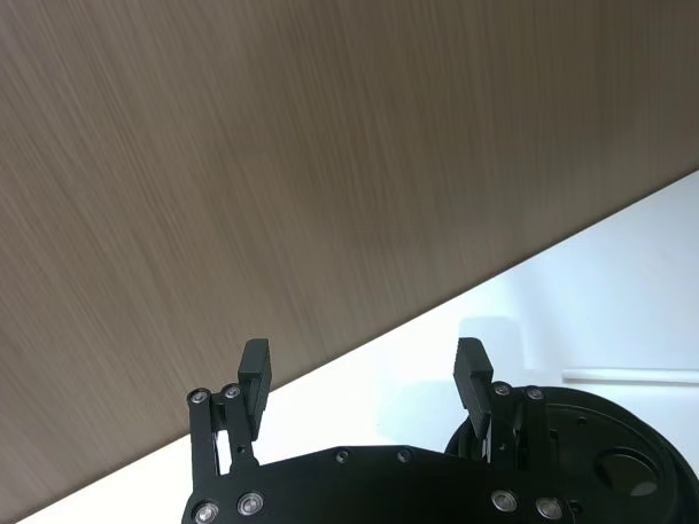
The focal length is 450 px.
Q1. Depth-wise, how much farther is the spot at pixel (26, 484) than the spot at pixel (584, 400)? Use centimetres. Roughly is fine.
A1. 16 cm

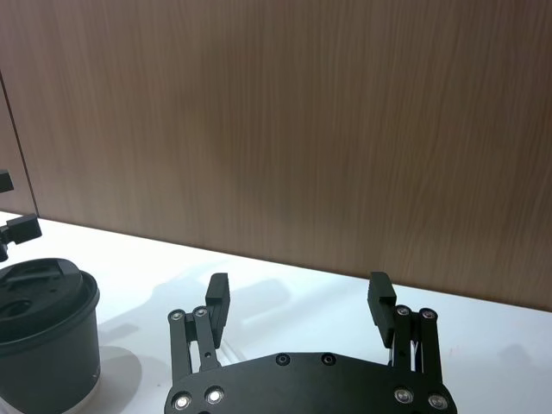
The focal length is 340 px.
Q2. Depth-wise, how much farther is the spot at pixel (105, 291) than the spot at pixel (60, 343)? Use centimetres. Roughly is fine.
A2. 19 cm

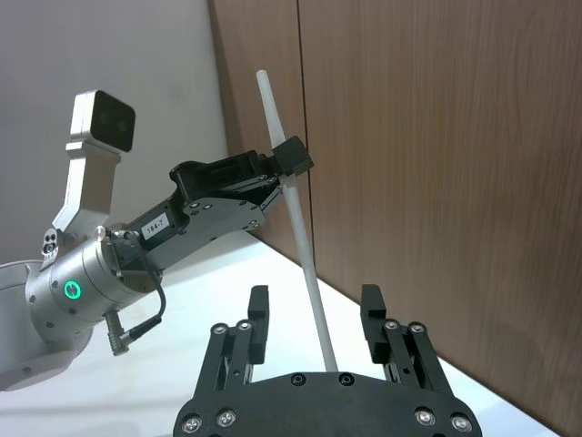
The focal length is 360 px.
Q3. Depth-wise, how much farther is the spot at pixel (430, 60) than the spot at pixel (175, 238)? Use centimetres. Roughly is fine.
A3. 14 cm

